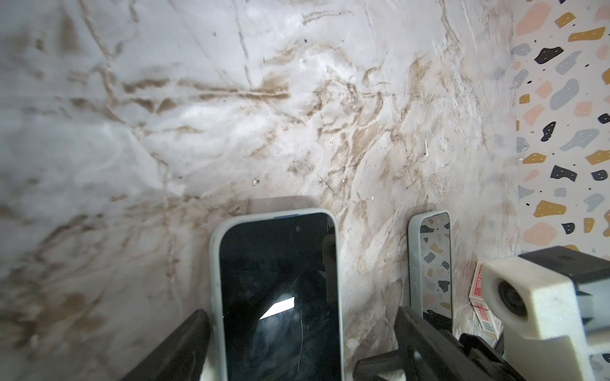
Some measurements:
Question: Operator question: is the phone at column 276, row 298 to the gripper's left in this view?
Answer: yes

